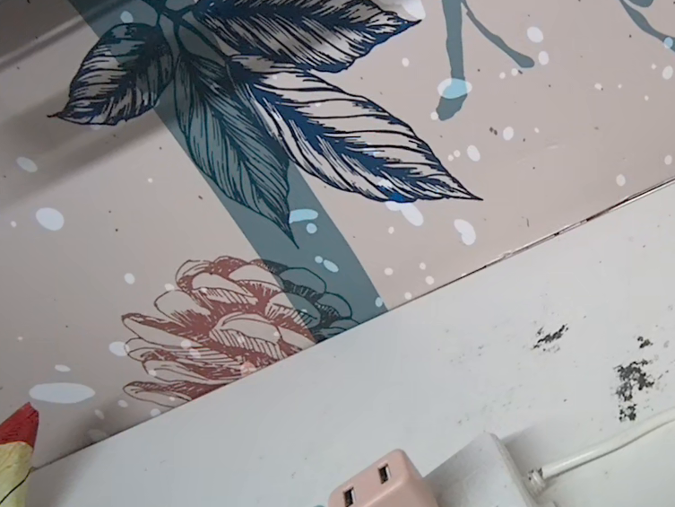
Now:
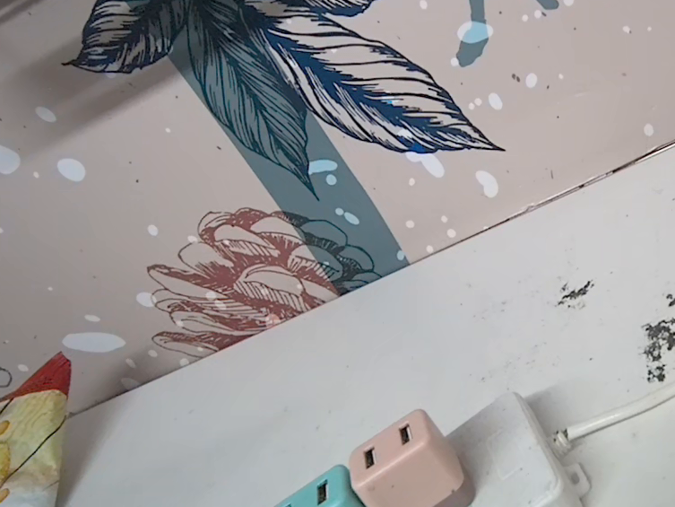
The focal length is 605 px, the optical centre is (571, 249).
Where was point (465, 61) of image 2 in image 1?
[445, 115]
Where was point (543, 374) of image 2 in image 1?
[519, 416]
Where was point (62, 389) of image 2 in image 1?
[28, 442]
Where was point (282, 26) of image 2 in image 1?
[268, 81]
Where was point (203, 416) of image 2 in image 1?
[174, 466]
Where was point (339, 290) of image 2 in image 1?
[316, 337]
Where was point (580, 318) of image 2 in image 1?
[555, 360]
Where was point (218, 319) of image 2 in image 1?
[192, 368]
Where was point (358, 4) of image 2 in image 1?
[342, 62]
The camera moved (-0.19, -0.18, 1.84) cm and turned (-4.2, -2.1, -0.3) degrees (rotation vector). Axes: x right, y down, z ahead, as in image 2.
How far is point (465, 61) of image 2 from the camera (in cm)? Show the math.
Same point in image 1: (445, 115)
Lens distortion: small, but non-square pixels can throw off triangulation
Estimated depth ≈ 54.1 cm
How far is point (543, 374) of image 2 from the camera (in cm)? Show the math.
Same point in image 1: (519, 416)
Lens distortion: small, but non-square pixels can throw off triangulation
Estimated depth ≈ 38.6 cm
